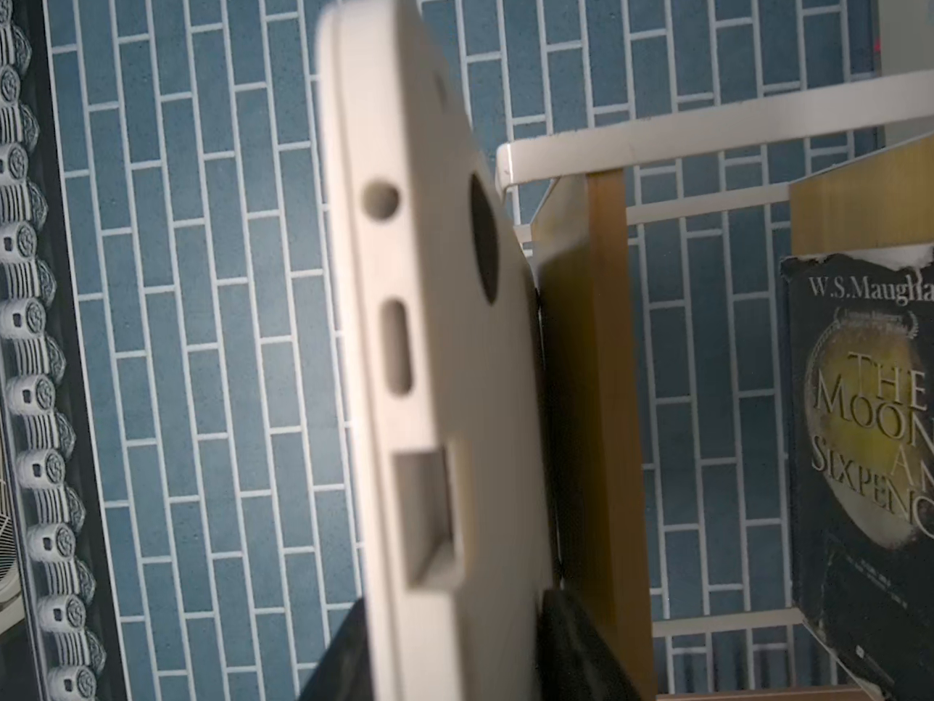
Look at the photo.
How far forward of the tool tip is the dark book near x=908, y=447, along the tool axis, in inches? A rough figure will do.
5

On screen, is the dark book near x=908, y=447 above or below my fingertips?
above

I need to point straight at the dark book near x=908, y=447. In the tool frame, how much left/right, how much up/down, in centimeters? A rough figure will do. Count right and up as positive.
[21, -5]

